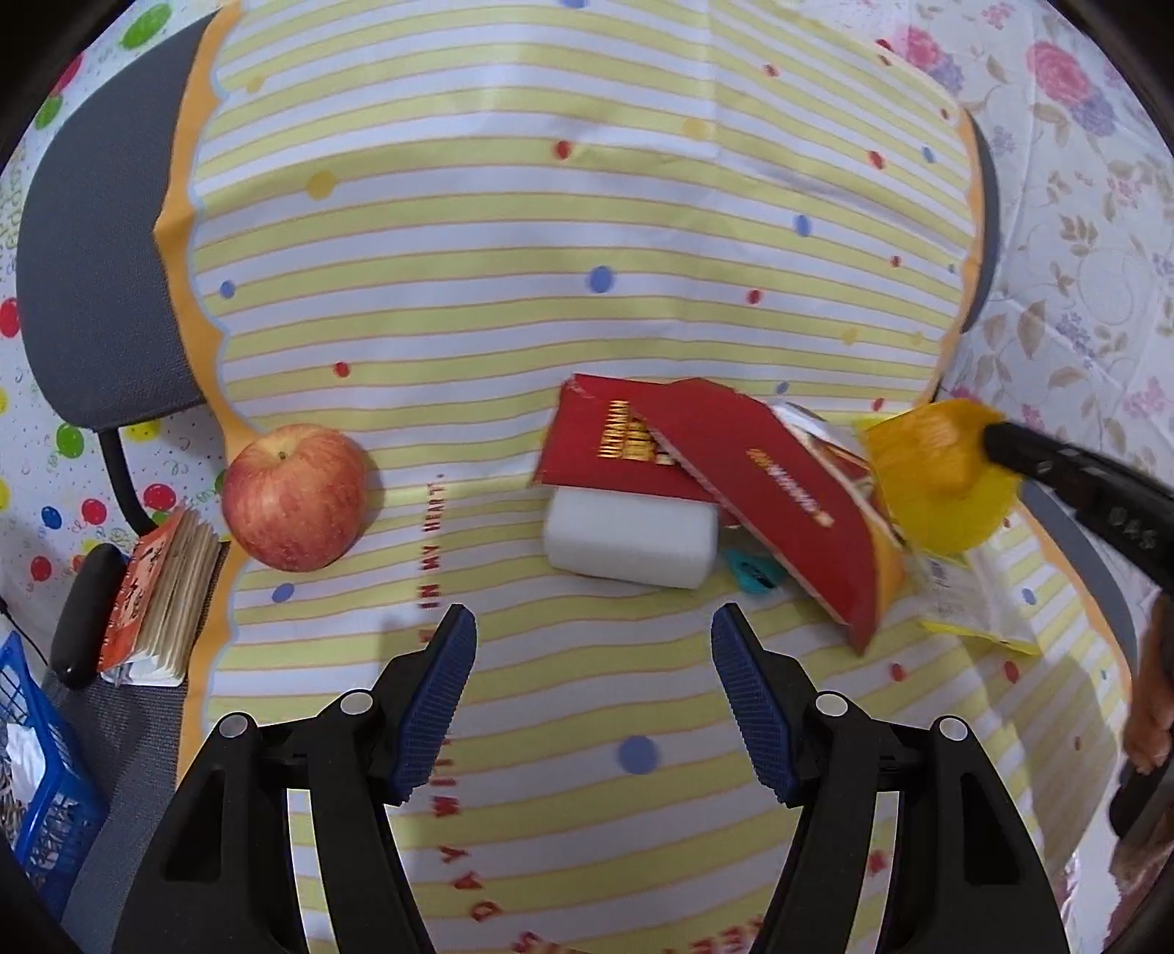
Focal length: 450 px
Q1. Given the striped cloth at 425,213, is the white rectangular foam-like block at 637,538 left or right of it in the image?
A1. Right

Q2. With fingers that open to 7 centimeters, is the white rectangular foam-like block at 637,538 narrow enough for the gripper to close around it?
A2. Yep

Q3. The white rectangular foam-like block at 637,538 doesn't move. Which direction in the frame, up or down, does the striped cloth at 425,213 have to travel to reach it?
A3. Down

